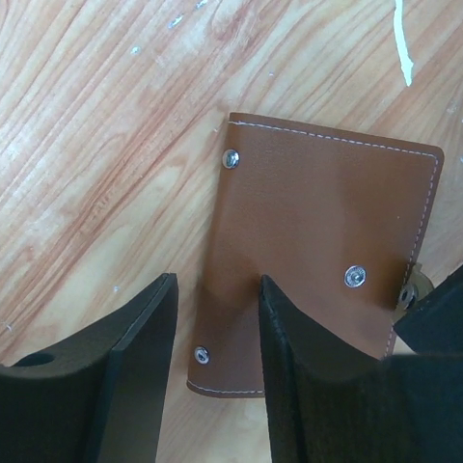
**Right or left: which way to slide the gripper toward the card holder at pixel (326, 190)?**
right

**Compute the distance along the gripper's forward axis from the finger tips to the card holder.**
29mm

